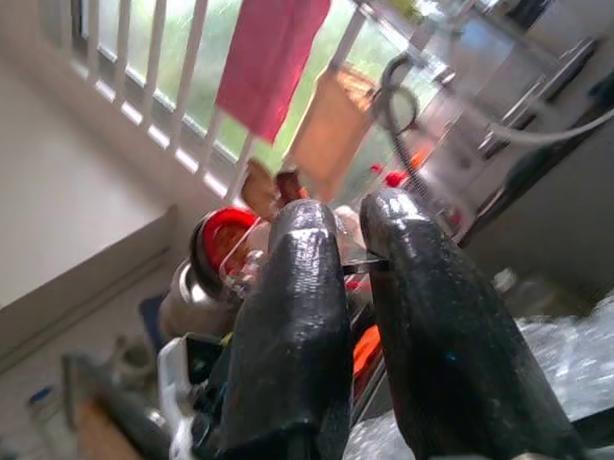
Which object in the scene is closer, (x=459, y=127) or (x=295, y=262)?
(x=295, y=262)

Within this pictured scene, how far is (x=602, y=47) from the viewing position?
465mm

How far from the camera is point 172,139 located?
95.6cm

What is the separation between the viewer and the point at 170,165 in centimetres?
97.0

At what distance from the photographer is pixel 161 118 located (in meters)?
0.99

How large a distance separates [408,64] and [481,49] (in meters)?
0.10

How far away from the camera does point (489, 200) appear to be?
647 mm

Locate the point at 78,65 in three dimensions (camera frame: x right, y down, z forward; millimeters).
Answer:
(-556, -403, 1006)

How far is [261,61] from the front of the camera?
0.76 m

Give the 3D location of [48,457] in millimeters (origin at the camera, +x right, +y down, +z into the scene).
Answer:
(-515, 454, 832)

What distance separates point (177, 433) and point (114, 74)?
1.00m

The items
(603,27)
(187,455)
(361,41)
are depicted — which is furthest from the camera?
(361,41)

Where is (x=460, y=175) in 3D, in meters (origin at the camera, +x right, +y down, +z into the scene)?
(0.250, -0.090, 0.672)

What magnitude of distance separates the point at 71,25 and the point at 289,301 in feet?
3.98

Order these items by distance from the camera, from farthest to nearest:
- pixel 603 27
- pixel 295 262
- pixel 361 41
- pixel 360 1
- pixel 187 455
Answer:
1. pixel 361 41
2. pixel 360 1
3. pixel 603 27
4. pixel 187 455
5. pixel 295 262

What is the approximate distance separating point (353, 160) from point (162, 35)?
0.50 meters

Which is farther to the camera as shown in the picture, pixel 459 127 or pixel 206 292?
pixel 206 292

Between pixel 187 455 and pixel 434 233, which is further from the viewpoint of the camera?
pixel 187 455

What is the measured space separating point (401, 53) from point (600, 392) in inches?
21.11

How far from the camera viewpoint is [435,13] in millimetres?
528

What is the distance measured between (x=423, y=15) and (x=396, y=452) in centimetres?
51.2

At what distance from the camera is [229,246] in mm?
820

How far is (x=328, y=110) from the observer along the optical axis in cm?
74.8
